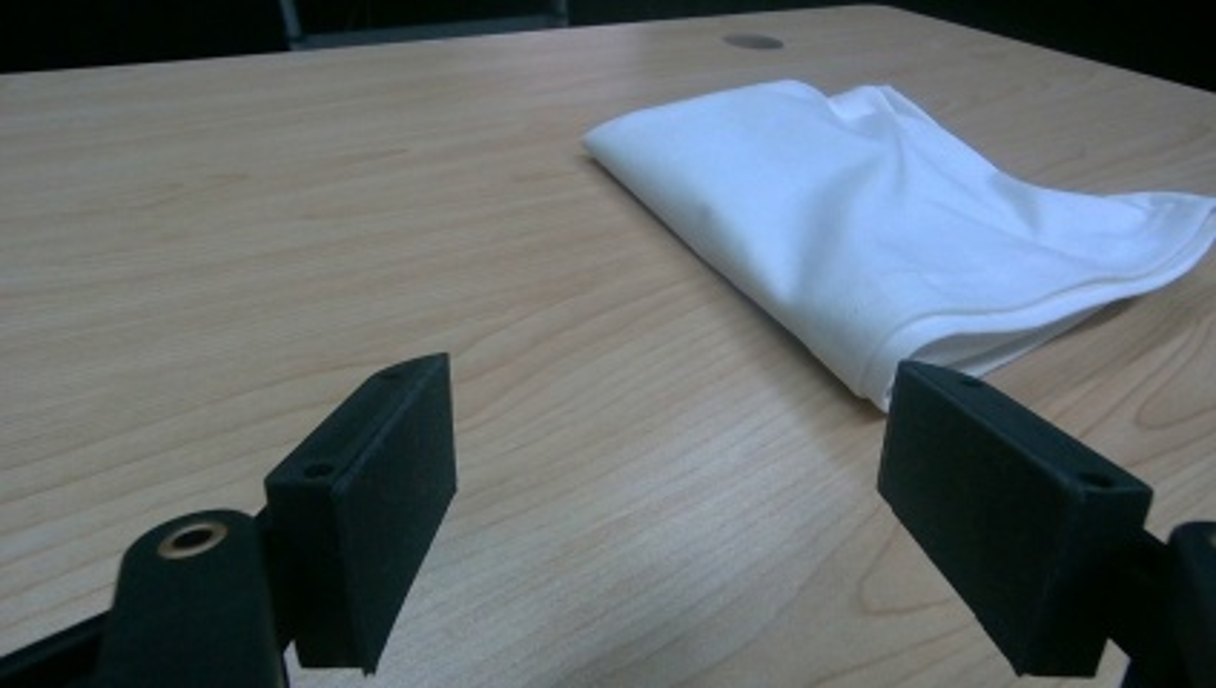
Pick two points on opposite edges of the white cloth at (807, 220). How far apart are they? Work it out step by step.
True size ~ 20.5 cm
Endpoints: (586, 144), (1082, 315)
Size in pixels = sqrt((1082 - 586)**2 + (315 - 144)**2) = 525 px
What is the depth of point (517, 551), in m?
0.140
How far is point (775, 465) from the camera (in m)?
0.163
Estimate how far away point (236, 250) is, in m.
0.230
